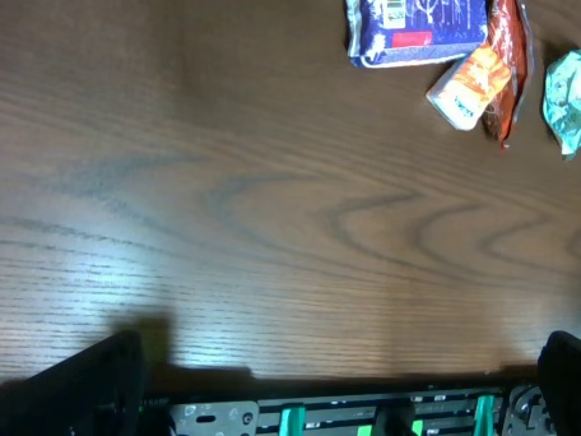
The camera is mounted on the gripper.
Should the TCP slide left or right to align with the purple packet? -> Hmm, right.
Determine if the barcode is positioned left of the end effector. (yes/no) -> No
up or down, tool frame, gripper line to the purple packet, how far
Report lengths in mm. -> Roughly 63 millimeters up.
